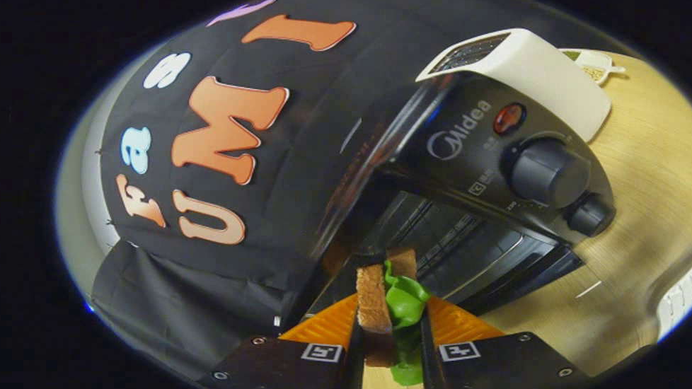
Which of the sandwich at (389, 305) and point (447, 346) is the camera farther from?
The sandwich at (389, 305)
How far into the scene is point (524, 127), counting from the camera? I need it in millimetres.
70 millimetres
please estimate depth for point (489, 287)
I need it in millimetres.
168 millimetres
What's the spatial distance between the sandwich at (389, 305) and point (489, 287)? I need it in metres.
0.132 metres
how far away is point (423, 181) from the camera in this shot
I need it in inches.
3.5 inches
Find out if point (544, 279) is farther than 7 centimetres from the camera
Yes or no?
Yes
